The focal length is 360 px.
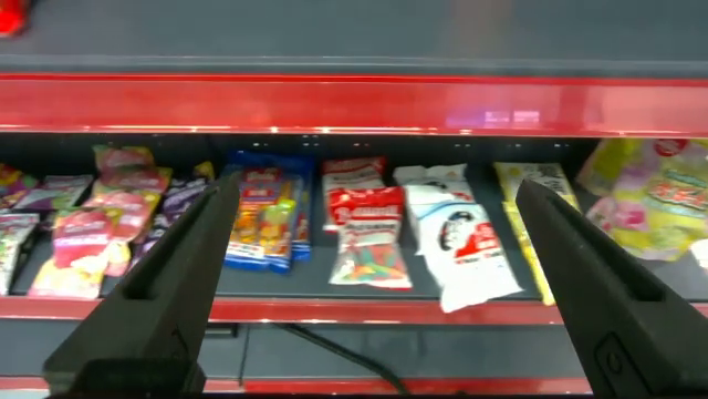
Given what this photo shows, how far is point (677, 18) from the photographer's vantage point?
23.6 cm

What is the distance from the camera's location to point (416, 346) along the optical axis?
0.731 metres

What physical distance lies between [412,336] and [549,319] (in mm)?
317

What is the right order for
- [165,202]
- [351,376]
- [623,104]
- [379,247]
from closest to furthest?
[623,104]
[379,247]
[165,202]
[351,376]

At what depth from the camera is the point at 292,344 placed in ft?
2.446

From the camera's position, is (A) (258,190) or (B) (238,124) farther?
(A) (258,190)

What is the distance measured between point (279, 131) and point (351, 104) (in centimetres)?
4.7

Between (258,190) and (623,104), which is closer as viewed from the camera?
(623,104)

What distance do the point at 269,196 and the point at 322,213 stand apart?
0.269 ft

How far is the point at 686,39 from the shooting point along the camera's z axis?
0.219 m

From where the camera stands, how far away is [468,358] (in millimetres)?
722

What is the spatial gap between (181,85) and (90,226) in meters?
0.419

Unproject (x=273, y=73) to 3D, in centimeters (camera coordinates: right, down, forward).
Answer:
(-4.6, -7.7, 21.2)

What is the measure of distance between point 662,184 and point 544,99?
37.5 centimetres

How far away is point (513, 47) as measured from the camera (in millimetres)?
219

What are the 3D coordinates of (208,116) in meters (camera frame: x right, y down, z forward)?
(-0.087, -0.054, 0.221)

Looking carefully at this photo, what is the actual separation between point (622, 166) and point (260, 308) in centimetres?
51.6

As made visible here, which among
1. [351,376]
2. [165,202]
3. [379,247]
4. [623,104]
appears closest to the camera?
[623,104]

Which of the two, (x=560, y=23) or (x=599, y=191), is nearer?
(x=560, y=23)

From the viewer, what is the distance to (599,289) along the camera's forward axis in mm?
87

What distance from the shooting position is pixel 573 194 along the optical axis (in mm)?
592

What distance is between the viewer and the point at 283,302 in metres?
0.473

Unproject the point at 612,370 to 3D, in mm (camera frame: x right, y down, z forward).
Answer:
(59, 37, 82)
